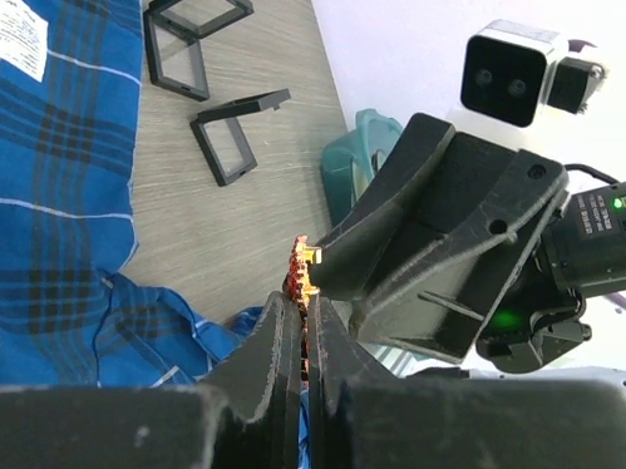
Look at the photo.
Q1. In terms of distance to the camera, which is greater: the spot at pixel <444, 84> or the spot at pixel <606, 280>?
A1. The spot at pixel <444, 84>

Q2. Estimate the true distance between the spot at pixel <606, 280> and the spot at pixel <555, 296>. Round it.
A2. 4 centimetres

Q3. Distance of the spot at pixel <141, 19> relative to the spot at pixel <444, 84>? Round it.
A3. 53 centimetres

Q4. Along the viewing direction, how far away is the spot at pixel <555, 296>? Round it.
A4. 32 centimetres

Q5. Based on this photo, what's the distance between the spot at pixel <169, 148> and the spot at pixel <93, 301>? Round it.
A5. 17 centimetres

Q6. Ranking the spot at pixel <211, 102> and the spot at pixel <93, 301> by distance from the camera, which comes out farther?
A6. The spot at pixel <211, 102>

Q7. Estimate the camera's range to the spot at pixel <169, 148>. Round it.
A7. 44 centimetres

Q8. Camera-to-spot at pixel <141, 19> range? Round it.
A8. 42 centimetres

